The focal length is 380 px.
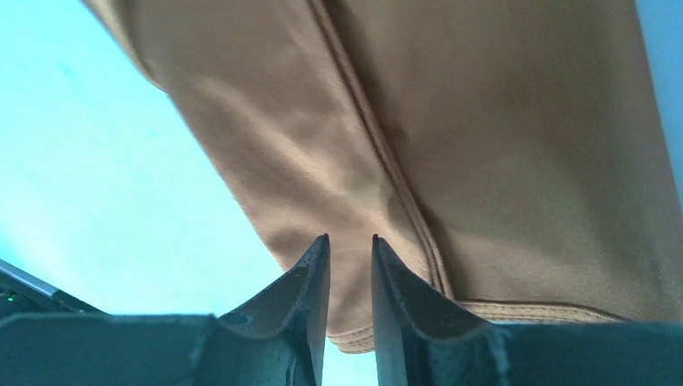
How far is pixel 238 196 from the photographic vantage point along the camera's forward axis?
0.189 meters

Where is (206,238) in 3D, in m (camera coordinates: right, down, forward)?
(-0.085, 0.029, 0.242)

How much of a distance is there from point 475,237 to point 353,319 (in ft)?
0.269

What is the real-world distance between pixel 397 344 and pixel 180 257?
9.31 inches

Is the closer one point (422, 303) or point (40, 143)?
point (422, 303)

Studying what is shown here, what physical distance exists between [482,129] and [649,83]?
0.046m

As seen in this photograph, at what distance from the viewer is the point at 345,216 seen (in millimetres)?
170

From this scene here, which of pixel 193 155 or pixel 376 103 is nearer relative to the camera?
pixel 376 103

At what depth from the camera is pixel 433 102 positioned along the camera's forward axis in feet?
0.431

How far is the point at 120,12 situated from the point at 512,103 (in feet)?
0.511

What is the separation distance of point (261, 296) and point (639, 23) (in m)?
0.116

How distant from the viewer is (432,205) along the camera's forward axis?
0.488 ft

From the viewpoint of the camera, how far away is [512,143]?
0.125 m

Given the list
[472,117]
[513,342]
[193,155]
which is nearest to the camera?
[513,342]

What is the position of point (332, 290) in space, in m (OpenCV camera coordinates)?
(-0.004, 0.049, 0.190)

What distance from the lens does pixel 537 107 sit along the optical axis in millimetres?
116

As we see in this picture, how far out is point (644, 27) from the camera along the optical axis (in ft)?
0.312

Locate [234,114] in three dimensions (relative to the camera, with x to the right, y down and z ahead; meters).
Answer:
(-0.045, -0.033, 0.163)

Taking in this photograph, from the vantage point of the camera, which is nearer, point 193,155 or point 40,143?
point 193,155

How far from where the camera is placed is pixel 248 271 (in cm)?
24.2

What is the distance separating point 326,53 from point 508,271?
4.31 inches

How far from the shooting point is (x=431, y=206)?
14.9cm

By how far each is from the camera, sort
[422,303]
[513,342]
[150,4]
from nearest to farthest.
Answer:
[513,342], [422,303], [150,4]
